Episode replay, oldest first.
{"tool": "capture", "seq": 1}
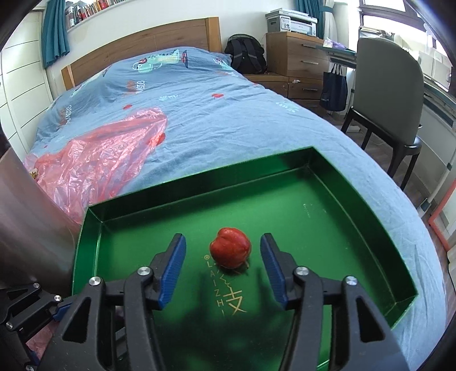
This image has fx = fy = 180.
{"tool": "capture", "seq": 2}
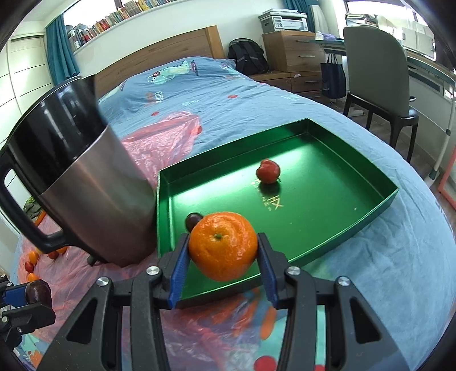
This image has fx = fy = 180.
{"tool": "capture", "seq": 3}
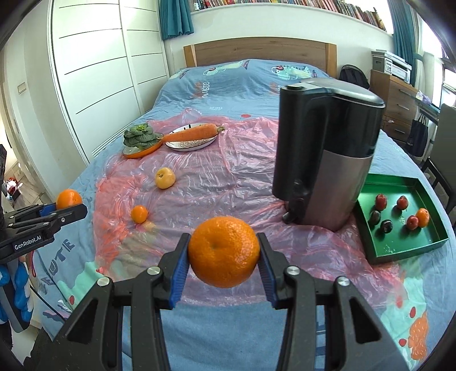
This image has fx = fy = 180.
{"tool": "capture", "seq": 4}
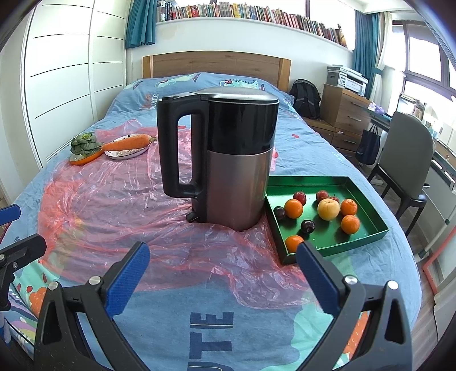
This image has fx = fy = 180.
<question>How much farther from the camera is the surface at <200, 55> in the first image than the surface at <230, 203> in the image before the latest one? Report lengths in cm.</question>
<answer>57.7 cm</answer>
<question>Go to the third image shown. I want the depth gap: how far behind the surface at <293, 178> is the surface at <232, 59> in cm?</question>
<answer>Approximately 118.2 cm</answer>
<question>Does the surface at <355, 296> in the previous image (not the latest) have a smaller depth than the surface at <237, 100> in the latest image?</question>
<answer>Yes</answer>
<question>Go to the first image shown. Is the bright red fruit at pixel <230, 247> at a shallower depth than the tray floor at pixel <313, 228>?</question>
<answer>Yes</answer>
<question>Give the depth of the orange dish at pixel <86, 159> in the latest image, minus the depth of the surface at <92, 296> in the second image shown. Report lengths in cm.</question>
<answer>44.0 cm</answer>
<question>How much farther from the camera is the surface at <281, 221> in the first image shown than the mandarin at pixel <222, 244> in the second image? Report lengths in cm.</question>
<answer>7.6 cm</answer>
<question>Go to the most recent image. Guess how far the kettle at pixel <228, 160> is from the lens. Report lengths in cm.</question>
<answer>Approximately 24.1 cm</answer>
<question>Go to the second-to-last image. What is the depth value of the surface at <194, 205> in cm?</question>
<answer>Approximately 35.7 cm</answer>
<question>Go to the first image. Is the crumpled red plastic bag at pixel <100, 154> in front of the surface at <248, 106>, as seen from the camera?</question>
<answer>Yes</answer>
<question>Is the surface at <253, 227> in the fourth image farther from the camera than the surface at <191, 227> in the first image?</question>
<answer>Yes</answer>
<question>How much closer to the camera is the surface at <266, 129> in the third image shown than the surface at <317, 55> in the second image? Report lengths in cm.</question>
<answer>54.1 cm</answer>
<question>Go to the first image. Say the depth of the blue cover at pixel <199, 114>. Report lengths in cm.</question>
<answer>Approximately 38.9 cm</answer>
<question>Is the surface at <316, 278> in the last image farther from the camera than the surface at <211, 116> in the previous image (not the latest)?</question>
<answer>No</answer>
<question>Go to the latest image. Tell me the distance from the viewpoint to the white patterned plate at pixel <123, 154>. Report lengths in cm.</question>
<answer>Approximately 52.3 cm</answer>
